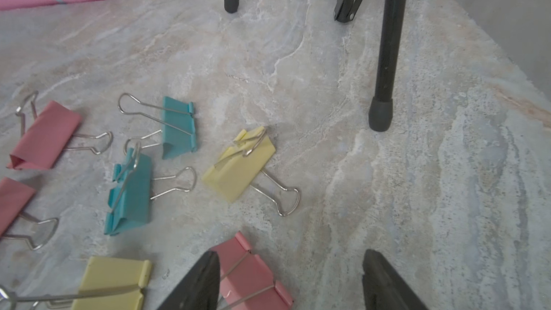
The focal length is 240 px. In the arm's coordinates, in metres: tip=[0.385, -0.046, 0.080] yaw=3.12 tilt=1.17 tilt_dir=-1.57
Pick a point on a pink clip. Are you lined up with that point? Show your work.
Pink clip: at (254, 280)
Going straight down, the gripper lands at: (299, 291)
Gap right in the picture ≈ -0.025 m
Gap up in the picture ≈ 0.003 m
Picture right, in the arm's axes = (cos(yaw), sin(yaw)) = (cos(3.12), sin(3.12)) = (-1.000, 0.022)
Picture up, in the arm's axes = (-sin(yaw), cos(yaw)) = (-0.022, -1.000)
Move = gap right · picture right + gap up · picture up = -0.025 · (-1.000, 0.022) + 0.003 · (-0.022, -1.000) = (0.025, -0.004) m
Goal = tip + move = (0.385, -0.046) + (0.025, -0.004) = (0.410, -0.050) m
Length of the move = √(0.025² + (-0.004)²) = 0.025 m
Lined up (within 0.02 m)? 0.025 ≥ 0.02, so no
